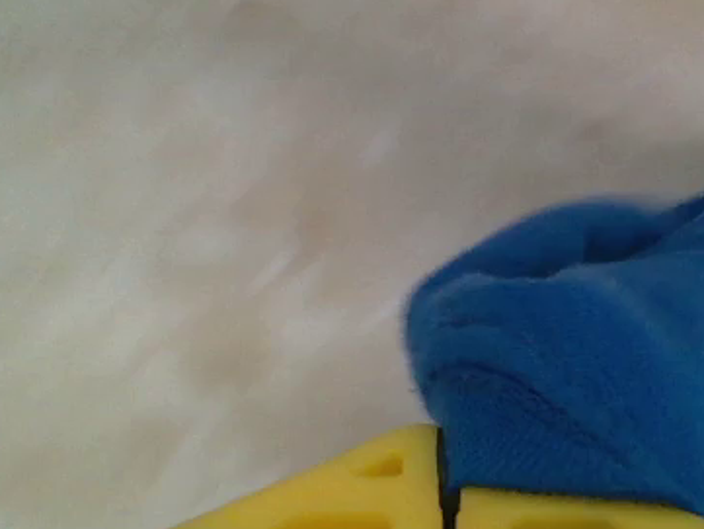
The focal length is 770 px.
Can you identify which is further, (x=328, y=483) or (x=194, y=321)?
(x=194, y=321)

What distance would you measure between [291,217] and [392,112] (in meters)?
0.063

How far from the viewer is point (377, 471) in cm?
8.3

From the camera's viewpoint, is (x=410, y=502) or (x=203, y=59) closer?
(x=410, y=502)

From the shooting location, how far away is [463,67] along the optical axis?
0.330 m

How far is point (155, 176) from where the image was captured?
1.026 feet

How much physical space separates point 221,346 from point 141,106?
0.342ft

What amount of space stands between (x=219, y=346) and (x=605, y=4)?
0.230m

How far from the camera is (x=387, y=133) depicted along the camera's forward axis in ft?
1.051

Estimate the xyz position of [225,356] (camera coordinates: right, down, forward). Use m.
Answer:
(-0.046, 0.033, 0.296)

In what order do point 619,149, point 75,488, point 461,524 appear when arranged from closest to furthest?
point 461,524 < point 75,488 < point 619,149

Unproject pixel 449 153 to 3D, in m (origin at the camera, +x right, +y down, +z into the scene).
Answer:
(0.041, -0.047, 0.319)

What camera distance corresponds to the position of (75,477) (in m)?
0.285

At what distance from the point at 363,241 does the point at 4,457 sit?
0.480 feet

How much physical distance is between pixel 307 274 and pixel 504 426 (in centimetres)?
22.2

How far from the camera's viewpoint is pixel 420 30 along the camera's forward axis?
0.334m

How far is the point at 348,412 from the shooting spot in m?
0.292

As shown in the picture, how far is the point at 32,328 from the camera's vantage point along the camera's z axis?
297mm

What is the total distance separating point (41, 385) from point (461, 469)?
0.803 feet

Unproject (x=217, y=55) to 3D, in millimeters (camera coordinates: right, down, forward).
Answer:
(-56, -89, 327)

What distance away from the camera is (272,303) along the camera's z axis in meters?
0.301

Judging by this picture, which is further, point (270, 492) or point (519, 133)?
point (519, 133)

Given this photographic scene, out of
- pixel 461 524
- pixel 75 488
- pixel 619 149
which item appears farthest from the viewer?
pixel 619 149
